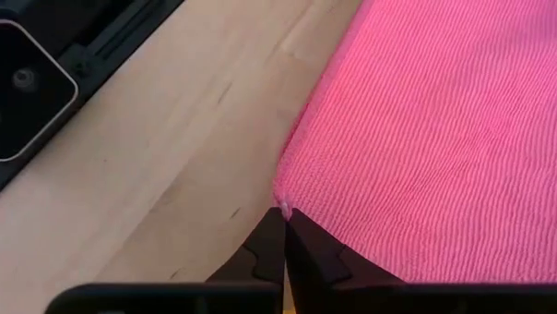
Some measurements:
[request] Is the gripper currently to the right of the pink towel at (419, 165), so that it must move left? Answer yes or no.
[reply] no
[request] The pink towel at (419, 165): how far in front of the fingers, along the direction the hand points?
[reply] about 3.5cm
